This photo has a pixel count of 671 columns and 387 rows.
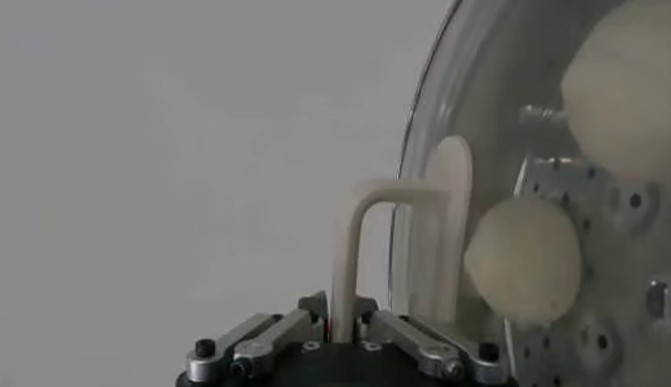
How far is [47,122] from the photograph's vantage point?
1.415 ft

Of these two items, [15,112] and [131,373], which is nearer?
[15,112]

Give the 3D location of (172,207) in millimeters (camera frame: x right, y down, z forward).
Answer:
(-177, 16, 458)

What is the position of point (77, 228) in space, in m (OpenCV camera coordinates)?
(-0.281, 0.039, 0.453)

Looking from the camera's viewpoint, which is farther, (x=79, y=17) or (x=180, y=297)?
(x=180, y=297)

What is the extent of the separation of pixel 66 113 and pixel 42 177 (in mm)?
75

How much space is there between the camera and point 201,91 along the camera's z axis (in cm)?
43.5

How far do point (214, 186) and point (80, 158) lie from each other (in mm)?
143

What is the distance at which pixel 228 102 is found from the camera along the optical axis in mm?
441

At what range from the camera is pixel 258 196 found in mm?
466

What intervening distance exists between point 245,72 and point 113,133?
15.2 centimetres

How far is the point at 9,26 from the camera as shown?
0.413 meters

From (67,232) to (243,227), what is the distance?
19.2cm

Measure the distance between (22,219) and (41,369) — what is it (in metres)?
0.179

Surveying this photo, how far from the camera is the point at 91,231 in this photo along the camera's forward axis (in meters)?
0.454

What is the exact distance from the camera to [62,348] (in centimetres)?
47.6

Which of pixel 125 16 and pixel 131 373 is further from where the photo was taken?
pixel 131 373

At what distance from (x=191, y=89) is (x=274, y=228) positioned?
0.170 metres

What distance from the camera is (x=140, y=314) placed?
1.567ft

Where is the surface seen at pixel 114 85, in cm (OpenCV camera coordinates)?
(-22.5, -10.9, 42.6)

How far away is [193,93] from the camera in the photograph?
43.5cm
